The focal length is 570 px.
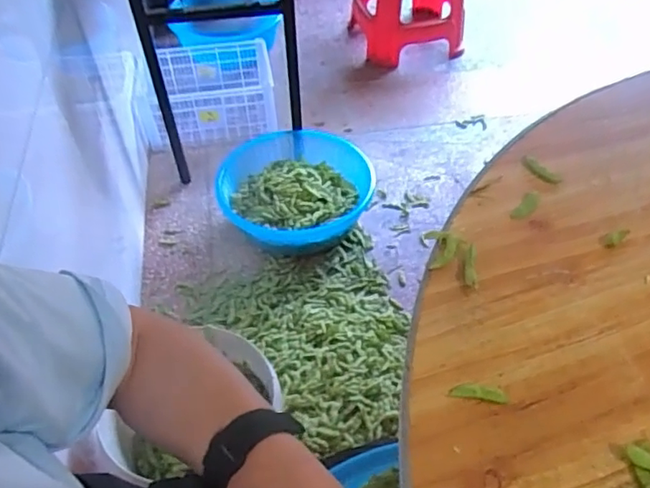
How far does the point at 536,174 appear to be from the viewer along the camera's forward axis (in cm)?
60.8

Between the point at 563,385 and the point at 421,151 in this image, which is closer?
the point at 563,385

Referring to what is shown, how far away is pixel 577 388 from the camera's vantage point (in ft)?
1.431

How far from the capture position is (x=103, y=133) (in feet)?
5.584

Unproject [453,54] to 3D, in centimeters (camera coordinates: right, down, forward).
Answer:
(50.1, -72.0, 228.2)

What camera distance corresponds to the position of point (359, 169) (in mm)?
1669

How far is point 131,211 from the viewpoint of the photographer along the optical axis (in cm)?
172.4

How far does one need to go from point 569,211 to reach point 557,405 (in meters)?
0.224

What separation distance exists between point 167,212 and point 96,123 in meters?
0.317

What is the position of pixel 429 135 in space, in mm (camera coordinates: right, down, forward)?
(352, -351, 1938)

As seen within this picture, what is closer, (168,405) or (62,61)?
(168,405)

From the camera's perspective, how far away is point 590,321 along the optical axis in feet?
1.576

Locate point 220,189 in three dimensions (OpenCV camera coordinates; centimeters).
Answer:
(-27.7, -14.0, 156.3)

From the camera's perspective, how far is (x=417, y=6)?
7.901ft

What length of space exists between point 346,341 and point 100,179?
0.954 metres

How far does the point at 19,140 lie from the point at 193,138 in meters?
0.534

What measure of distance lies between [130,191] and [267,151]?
417 millimetres

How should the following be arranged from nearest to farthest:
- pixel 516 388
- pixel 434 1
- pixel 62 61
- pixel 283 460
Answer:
pixel 283 460, pixel 516 388, pixel 62 61, pixel 434 1

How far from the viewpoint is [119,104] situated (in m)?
1.849

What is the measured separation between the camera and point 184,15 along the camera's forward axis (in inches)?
58.41

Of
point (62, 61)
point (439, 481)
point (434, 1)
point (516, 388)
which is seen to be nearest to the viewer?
point (439, 481)

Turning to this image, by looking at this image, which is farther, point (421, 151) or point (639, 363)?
point (421, 151)

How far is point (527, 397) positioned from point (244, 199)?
1.252 metres
